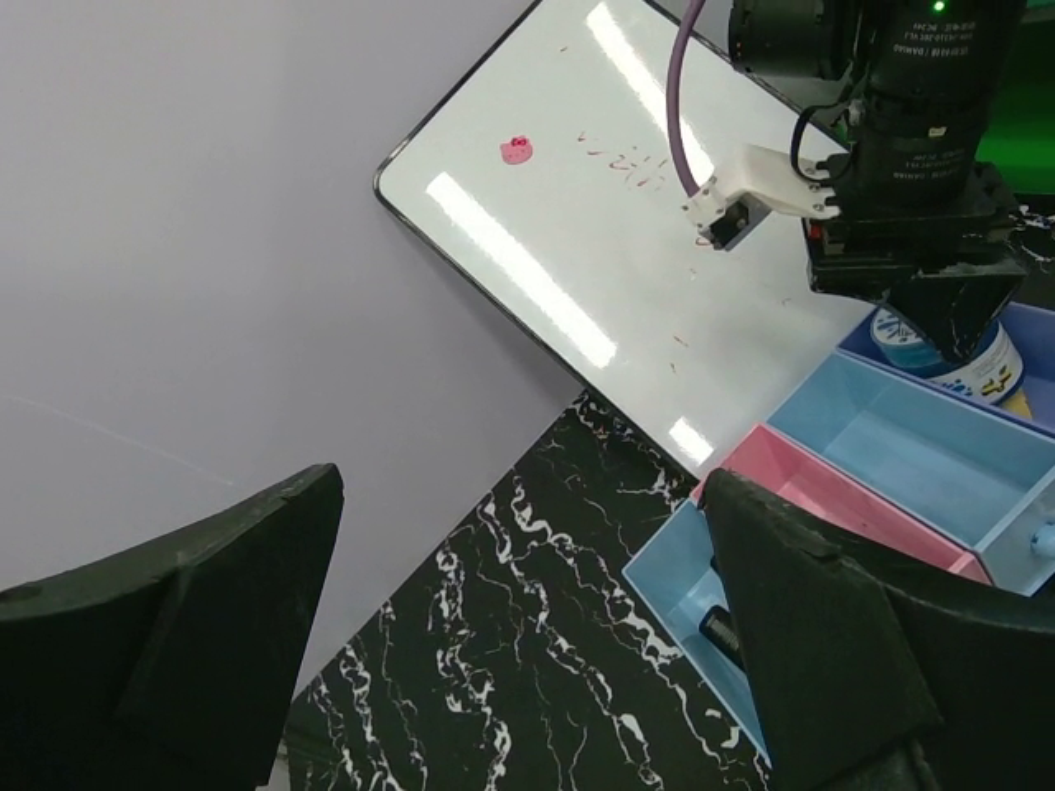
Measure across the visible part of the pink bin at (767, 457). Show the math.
Actual size ≈ 16.8 cm
Opposite edges: (740, 444), (983, 570)
Apparent size = √((983 - 740)² + (570 - 444)²) = 274 px
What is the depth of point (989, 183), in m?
0.330
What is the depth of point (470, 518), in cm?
74.5
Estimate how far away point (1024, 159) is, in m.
0.535
